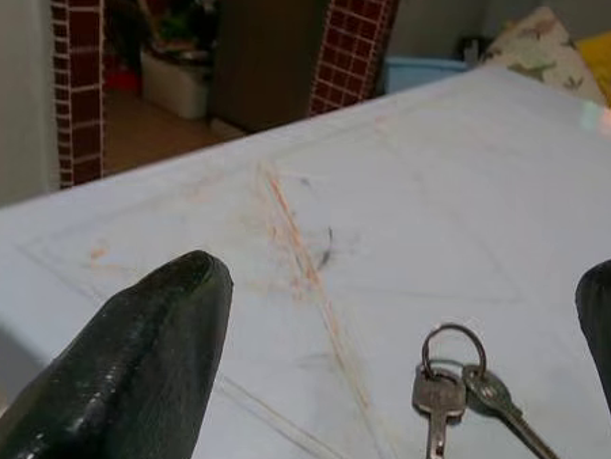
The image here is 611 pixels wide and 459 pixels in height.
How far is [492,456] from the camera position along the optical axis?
0.182m

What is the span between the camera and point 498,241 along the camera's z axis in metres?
0.326

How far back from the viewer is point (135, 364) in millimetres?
66

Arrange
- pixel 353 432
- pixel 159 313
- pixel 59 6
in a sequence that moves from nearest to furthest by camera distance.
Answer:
1. pixel 159 313
2. pixel 353 432
3. pixel 59 6

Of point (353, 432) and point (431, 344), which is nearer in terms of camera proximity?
point (353, 432)

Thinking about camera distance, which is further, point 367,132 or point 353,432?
point 367,132

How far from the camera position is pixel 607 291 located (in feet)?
0.287

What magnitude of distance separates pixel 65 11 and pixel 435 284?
624 mm

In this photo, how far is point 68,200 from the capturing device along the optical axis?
10.76 inches

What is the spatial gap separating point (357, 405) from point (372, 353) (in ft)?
0.097

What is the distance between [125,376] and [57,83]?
0.765m

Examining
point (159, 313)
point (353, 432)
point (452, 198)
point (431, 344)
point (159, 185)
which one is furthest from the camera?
point (452, 198)

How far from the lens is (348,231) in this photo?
0.302 meters

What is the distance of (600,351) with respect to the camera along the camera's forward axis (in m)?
0.089

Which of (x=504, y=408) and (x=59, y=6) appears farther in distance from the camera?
(x=59, y=6)

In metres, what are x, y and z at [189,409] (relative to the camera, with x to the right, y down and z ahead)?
(-0.017, 0.026, 0.082)

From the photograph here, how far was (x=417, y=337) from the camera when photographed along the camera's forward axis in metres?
0.232

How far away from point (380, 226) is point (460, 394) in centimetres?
13.0

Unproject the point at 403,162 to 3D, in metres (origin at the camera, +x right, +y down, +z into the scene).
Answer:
(0.073, -0.050, 0.404)

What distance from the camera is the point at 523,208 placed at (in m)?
0.377

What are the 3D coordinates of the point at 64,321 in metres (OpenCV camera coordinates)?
(-0.086, 0.033, 0.204)

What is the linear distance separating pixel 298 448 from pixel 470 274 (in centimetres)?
15.1
